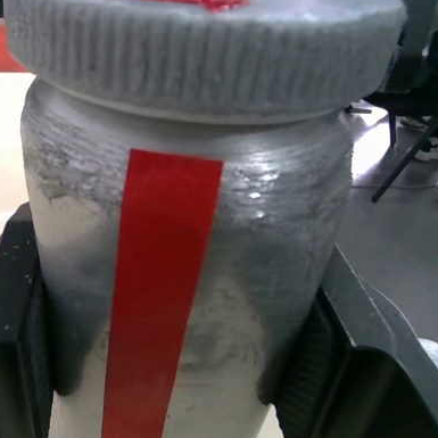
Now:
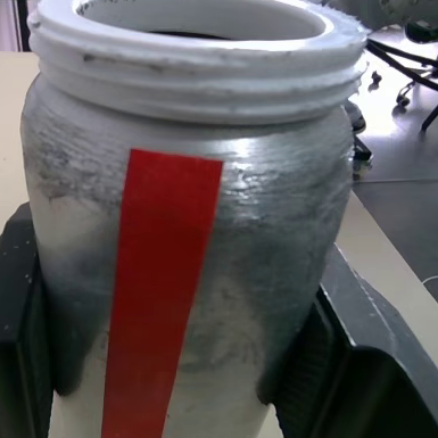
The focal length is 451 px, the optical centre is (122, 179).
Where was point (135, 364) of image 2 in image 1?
on the gripper
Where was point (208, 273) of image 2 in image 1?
on the gripper
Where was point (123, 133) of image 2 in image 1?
moved
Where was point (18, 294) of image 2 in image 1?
on the gripper
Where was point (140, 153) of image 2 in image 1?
moved
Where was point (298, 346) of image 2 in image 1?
on the gripper
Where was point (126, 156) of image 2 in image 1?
moved
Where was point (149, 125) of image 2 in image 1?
moved
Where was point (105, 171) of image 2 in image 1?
moved
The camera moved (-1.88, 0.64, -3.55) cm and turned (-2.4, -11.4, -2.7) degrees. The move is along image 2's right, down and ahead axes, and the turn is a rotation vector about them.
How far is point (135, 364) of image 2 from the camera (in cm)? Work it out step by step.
In image 1: it moves with the camera, so can't triangulate
Depth ≈ 6.1 cm
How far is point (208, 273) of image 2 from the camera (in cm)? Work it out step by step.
In image 1: it moves with the camera, so can't triangulate
Depth ≈ 5.5 cm
